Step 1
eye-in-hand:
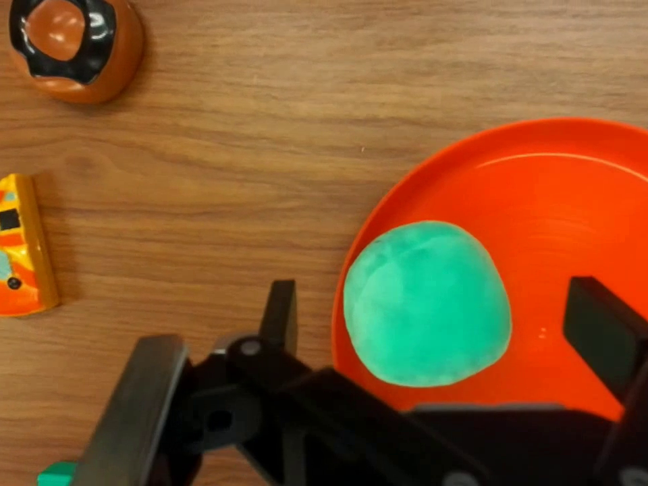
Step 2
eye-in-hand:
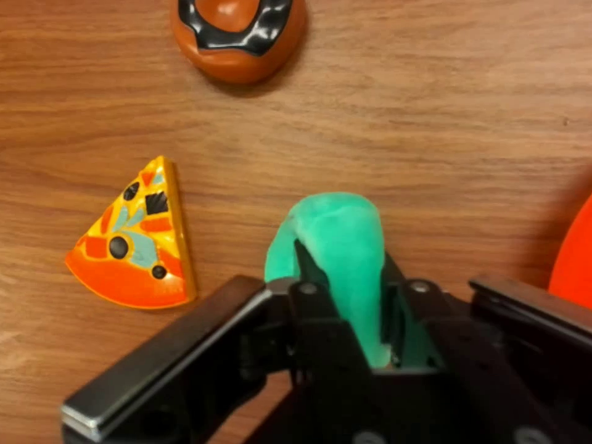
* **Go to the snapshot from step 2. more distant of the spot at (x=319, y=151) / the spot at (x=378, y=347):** The spot at (x=319, y=151)
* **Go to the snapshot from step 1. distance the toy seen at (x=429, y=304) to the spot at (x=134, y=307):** 16 cm
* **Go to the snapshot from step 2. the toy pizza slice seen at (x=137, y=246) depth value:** 21 cm
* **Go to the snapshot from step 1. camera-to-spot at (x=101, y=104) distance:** 26 cm
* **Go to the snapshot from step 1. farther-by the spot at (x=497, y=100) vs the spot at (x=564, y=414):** 14 cm
